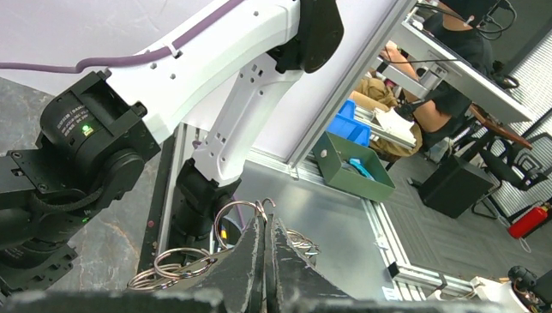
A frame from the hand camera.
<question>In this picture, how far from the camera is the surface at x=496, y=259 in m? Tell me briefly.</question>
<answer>3.06 m or so.</answer>
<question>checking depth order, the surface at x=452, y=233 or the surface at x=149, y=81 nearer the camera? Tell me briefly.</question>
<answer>Going with the surface at x=149, y=81.</answer>
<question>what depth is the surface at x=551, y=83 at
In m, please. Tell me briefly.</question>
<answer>I'd say 4.01 m.</answer>
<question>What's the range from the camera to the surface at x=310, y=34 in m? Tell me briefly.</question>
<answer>Depth: 0.38 m.</answer>
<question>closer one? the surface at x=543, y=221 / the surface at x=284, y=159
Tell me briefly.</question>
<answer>Pretty sure it's the surface at x=284, y=159.</answer>
